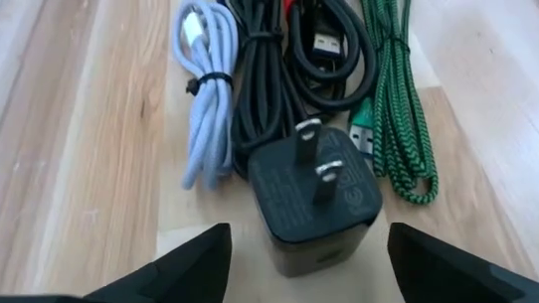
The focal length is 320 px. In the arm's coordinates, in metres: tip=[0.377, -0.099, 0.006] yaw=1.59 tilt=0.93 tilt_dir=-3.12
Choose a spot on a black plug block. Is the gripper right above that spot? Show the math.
Black plug block: at (313, 199)
Going straight down, the gripper lands at: (313, 238)
Error right in the picture: about -0.001 m
Error up in the picture: about 0.000 m
Picture right, in the arm's axes = (cos(yaw), sin(yaw)) = (cos(1.59), sin(1.59)) = (-0.019, 1.000)
Picture up, in the arm's axes = (-sin(yaw), cos(yaw)) = (-1.000, -0.019)
Move = error right * picture right + error up * picture up = -0.001 * (-0.019, 1.000) + 0.000 * (-1.000, -0.019) = (0.000, -0.001) m
Target = tip + move = (0.377, -0.099) + (0.000, -0.001) = (0.377, -0.100) m
Length of the move = sqrt(0.000^2 + (-0.001)^2) = 0.001 m
Lined up (within 0.02 m)? 0.001 < 0.02, so yes
